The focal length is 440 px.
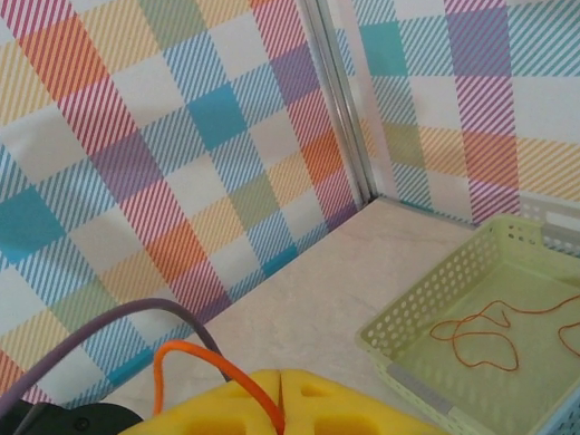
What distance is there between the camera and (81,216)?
26.05 inches

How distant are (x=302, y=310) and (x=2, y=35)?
575 millimetres

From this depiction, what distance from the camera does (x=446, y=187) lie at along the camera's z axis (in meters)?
0.790

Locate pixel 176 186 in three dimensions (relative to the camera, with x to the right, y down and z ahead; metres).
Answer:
(-0.192, -0.052, 0.737)

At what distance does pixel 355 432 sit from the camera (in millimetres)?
71

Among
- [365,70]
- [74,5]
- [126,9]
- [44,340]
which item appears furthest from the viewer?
[365,70]

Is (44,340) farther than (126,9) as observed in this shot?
Yes

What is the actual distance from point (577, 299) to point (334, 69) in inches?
21.54

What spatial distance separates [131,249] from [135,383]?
8.64 inches

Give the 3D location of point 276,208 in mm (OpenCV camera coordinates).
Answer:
(-28, -18, 867)

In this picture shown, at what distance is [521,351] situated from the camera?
1.731 ft

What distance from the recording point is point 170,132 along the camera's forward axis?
2.319ft

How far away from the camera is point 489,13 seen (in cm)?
56.6

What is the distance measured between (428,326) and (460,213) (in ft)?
0.915

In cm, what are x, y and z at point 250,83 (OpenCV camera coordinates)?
(-7.0, -23.4, 76.7)

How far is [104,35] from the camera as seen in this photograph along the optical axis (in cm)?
61.9

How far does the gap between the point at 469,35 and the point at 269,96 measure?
340 mm

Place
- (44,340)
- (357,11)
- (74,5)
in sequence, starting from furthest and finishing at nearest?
1. (357,11)
2. (44,340)
3. (74,5)

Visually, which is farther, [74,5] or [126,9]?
[126,9]

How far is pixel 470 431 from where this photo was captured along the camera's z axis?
1.394 ft

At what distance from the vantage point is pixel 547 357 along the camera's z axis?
20.10 inches

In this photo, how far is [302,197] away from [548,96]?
18.30 inches

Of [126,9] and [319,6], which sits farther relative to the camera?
[319,6]
